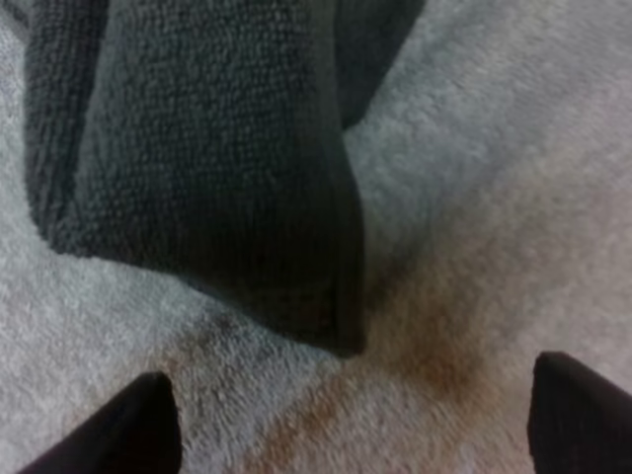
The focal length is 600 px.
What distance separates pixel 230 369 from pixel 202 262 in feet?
0.29

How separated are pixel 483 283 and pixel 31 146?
0.14m

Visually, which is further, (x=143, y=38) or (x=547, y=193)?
(x=547, y=193)

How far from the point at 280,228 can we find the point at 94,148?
43 mm

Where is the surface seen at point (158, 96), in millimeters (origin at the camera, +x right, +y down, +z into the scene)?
(-35, -31, 124)

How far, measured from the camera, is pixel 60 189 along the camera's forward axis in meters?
0.13

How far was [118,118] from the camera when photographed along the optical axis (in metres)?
0.12

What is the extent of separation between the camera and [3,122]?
0.23m

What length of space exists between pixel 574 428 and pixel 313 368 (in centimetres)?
13.4

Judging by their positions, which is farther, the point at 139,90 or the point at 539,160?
the point at 539,160

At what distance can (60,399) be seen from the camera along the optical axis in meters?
0.22

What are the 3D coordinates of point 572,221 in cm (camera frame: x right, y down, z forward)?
(8.3, -0.9, 20.7)

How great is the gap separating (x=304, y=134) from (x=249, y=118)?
0.043ft

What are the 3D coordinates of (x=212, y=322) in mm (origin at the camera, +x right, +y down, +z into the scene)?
(-42, 27, 217)

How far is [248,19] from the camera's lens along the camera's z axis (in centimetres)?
12.3

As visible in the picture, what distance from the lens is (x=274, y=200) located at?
13.3 centimetres

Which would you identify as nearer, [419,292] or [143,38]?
[143,38]

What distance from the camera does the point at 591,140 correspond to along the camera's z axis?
0.21m

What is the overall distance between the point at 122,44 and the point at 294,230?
0.175 ft

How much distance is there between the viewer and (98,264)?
22.2cm

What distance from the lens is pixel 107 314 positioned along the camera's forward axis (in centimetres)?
22.1
